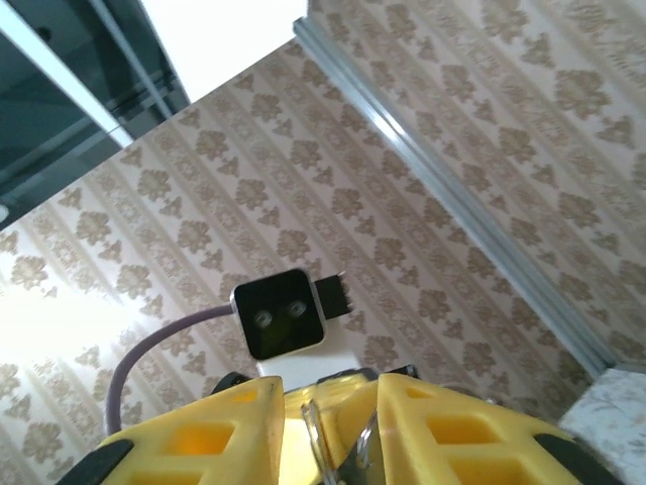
Tell me by how much the spot at 192,111 is farther from the camera than the spot at 587,273.
[A] 159 mm [B] 75 mm
Answer:
A
Please tell me the depth of the spot at 229,19 as seen from the camera.
[A] 1338 mm [B] 2814 mm
Answer:
A
Which lies at a shorter distance from the camera: the spot at 227,220 or the spot at 553,182?
[A] the spot at 553,182 [B] the spot at 227,220
Answer:
A
For this image, is the spot at 425,296 less than 440 mm away from the camera?
[A] No [B] Yes
Answer:
A
